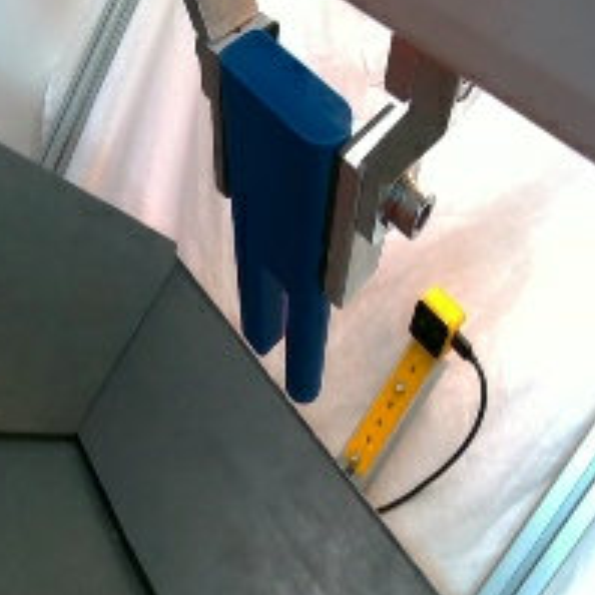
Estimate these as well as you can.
Checking: how far is the surface at (13, 4) from my camera right now?
Answer:
Approx. 876 millimeters.
Looking at this photo, what's the depth of the surface at (389, 359)?
Answer:
Approx. 584 millimeters.
What is the distance between the camera and the surface at (524, 259)?
Answer:
Approx. 549 millimeters.
The surface at (73, 437) is how far from the camera?
Answer:
Approx. 486 millimeters.
camera to the surface at (455, 88) longer than camera to the surface at (88, 286)?
Answer:
No.
Give me the range from the camera to the surface at (341, 256).
Answer:
Approx. 122 millimeters.
